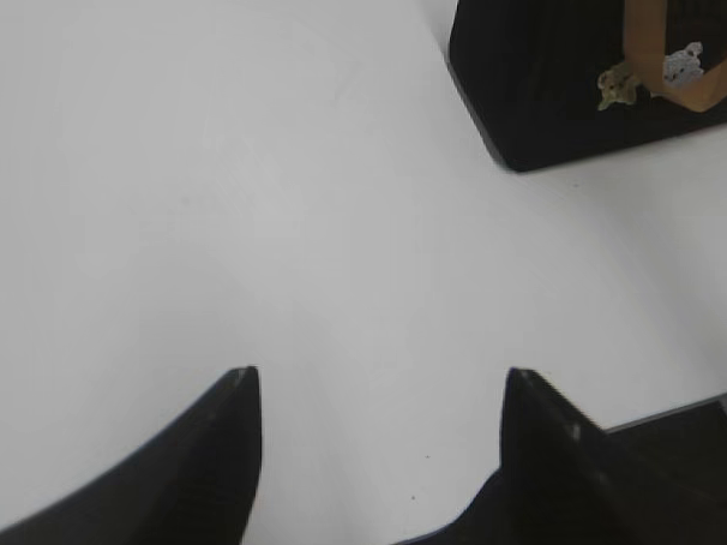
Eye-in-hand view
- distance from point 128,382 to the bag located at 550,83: 30.1 centimeters
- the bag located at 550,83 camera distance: 35.7 centimeters
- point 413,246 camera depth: 38.2 centimeters
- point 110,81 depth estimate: 46.9 centimeters
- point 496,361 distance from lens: 33.7 centimeters
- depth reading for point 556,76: 35.3 centimeters
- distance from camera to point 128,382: 33.0 centimeters
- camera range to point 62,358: 33.8 centimeters
